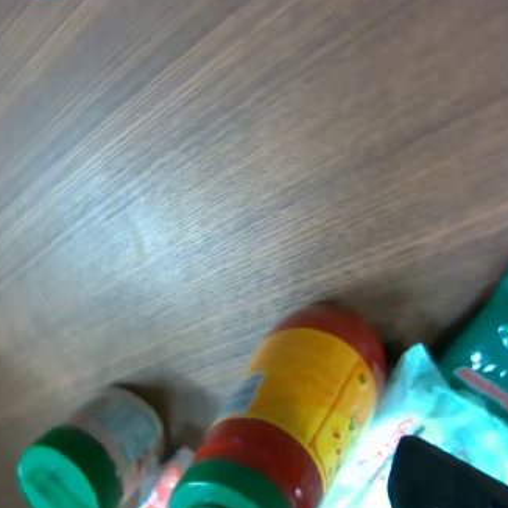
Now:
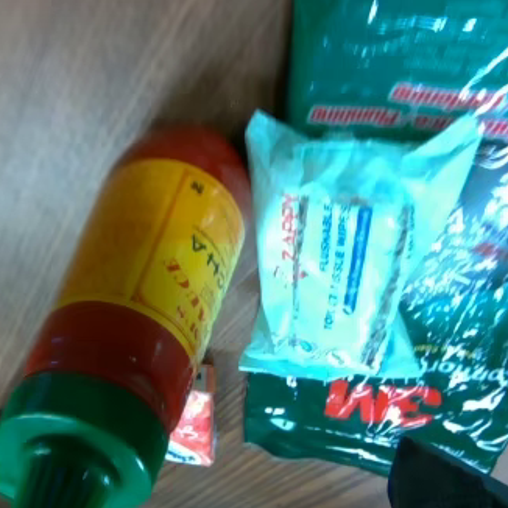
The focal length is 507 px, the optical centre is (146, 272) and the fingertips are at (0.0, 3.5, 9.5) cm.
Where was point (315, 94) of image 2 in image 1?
[475, 361]
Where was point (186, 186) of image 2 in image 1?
[356, 374]
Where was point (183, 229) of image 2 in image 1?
[347, 408]
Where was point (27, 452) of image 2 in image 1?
out of view
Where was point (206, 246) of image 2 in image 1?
[353, 428]
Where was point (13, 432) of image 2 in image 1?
[199, 492]
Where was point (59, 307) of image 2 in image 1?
[248, 417]
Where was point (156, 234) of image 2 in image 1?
[332, 402]
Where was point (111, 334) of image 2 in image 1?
[285, 455]
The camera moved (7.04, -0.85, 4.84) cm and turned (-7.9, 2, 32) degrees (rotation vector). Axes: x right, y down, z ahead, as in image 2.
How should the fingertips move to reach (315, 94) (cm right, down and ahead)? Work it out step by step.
Same point in image 1: (475, 361)
Lens distortion: small
Without the rotation = (475, 361) rotated by (7.9, -2, -32) degrees = (433, 113)
Parallax in x = 433 - 315 = 118 px
Pixels from centre = 433 - 146 = 287 px
Depth = (focal length · move right - pixels from centre · move ahead) / parallax = (507 · 7.04 - 287 · 4.84) / 118 = (3569.28 - 1389.08) / 118 = 2180.2 / 118 = 18.5 cm
Right of the camera = (x - centre x) · depth / focal length = (315 - 146) · 18.5 / 507 = 6.2 cm
Down from the camera = (y - centre y) · depth / focal length = (94 - 272) · 18.5 / 507 = -6.5 cm
From the fingertips = (right, down, depth) - fingertips = (6.2, -6.5, 18.5) - (0.0, 3.5, 9.5) = (6.2, -10.0, 9.0) cm
Between the fingers? no
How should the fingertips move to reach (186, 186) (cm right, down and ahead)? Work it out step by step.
Same point in image 1: (356, 374)
Lens distortion: small
Without the rotation = (356, 374) rotated by (7.9, -2, -32) degrees = (339, 186)
Parallax in x = 339 - 186 = 153 px
Pixels from centre = 339 - 146 = 193 px
Depth = (focal length · move right - pixels from centre · move ahead) / parallax = (507 · 7.04 - 193 · 4.84) / 153 = (3569.28 - 934.12) / 153 = 2635.16 / 153 = 17.2 cm
Right of the camera = (x - centre x) · depth / focal length = (186 - 146) · 17.2 / 507 = 1.4 cm
Down from the camera = (y - centre y) · depth / focal length = (186 - 272) · 17.2 / 507 = -2.9 cm
From the fingertips = (right, down, depth) - fingertips = (1.4, -2.9, 17.2) - (0.0, 3.5, 9.5) = (1.4, -6.4, 7.7) cm
Between the fingers? no
